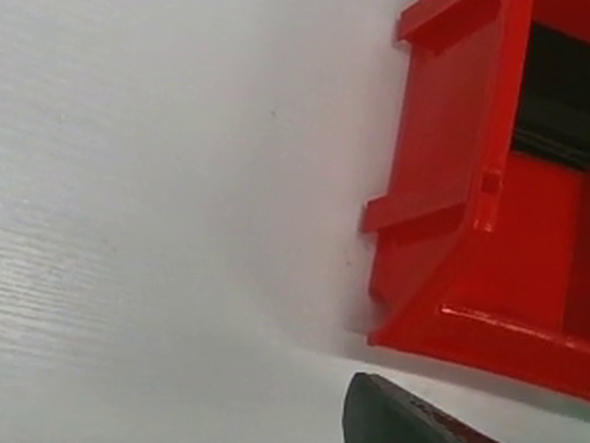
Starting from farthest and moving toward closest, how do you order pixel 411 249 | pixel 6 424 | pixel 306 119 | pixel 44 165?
pixel 306 119
pixel 411 249
pixel 44 165
pixel 6 424

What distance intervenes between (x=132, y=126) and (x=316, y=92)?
0.277ft

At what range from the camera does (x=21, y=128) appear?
307 mm

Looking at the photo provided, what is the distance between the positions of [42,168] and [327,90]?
0.130 meters

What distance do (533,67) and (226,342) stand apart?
189 mm

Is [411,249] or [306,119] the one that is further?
[306,119]

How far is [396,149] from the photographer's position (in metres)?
0.381

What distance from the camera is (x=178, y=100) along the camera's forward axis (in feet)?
1.110

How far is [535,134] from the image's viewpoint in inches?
15.75

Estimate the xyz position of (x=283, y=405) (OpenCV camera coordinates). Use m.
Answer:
(-0.005, 0.075, 0.338)

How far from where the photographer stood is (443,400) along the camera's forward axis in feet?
1.222

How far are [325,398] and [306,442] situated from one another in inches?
0.78

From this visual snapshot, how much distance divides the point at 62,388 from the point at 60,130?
0.325ft

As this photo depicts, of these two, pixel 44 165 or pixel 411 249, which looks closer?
pixel 44 165

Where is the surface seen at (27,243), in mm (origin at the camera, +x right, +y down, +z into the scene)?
(-100, 8, 300)

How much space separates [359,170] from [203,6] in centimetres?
9.6

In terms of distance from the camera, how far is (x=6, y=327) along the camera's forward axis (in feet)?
0.956

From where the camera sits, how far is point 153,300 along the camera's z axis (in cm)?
31.9

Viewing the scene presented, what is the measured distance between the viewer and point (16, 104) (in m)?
0.307

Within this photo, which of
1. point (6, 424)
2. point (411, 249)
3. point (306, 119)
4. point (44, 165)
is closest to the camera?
point (6, 424)

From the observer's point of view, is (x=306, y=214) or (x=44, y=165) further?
(x=306, y=214)

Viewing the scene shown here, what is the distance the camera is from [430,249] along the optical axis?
324mm

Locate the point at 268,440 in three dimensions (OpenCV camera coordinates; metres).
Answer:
(-0.011, 0.088, 0.332)
